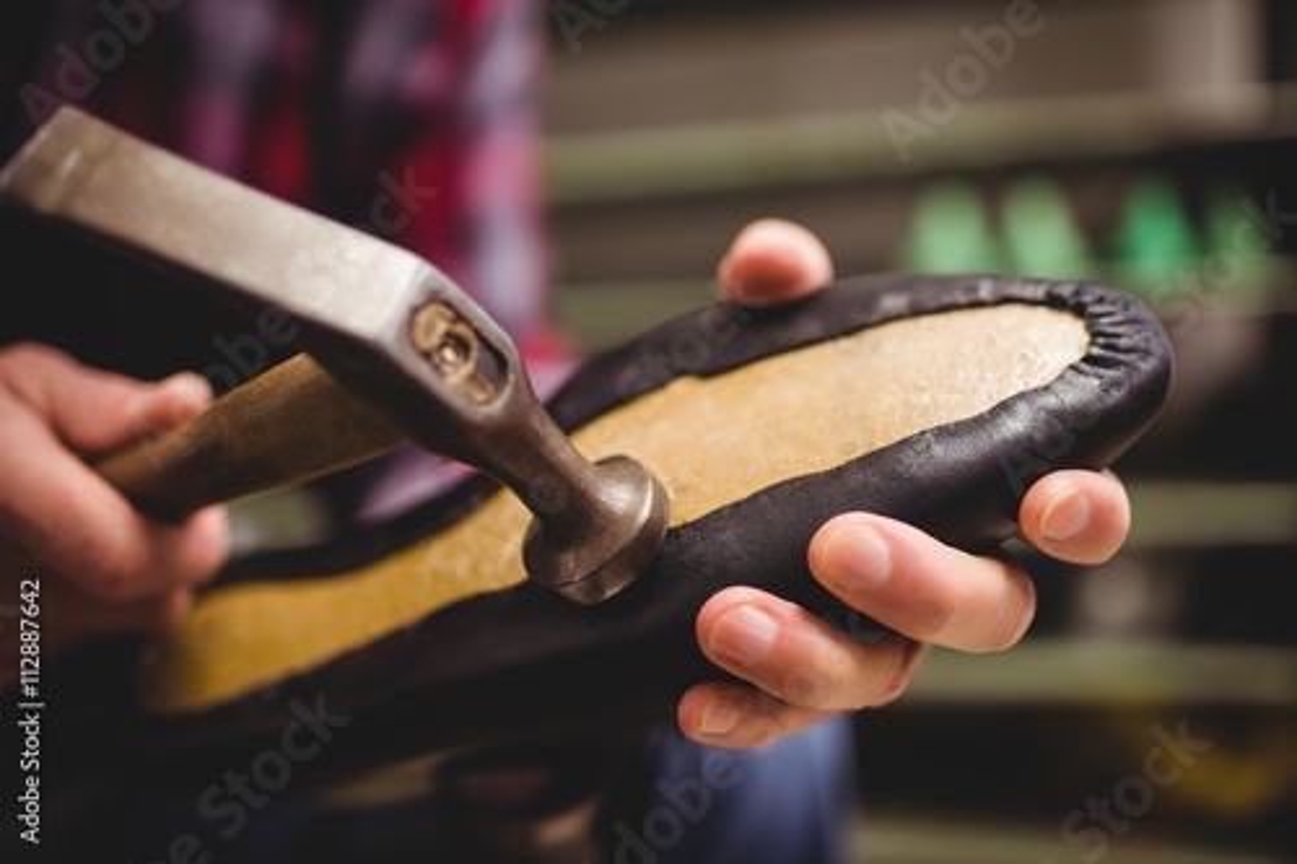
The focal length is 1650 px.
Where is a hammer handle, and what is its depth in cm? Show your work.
Pixel: (250, 442)
Opposite edges: (112, 483), (369, 408)
Apparent size = sqrt((369 - 112)**2 + (483 - 408)**2) = 268 px
Real size ~ 5.9 cm
Depth = focal length * real size / apparent size = 1650 * 5.9 / 268 = 36.3 cm
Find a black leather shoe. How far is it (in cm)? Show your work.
Pixel: (732, 494)
Opposite edges: (141, 743), (1153, 315)
Apparent size = sqrt((1153 - 141)**2 + (743 - 315)**2) = 1099 px
Real size ~ 26.3 cm
Depth = focal length * real size / apparent size = 1650 * 26.3 / 1099 = 39.5 cm
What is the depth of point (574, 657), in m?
0.378
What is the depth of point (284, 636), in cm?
43.9
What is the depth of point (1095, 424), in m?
0.359
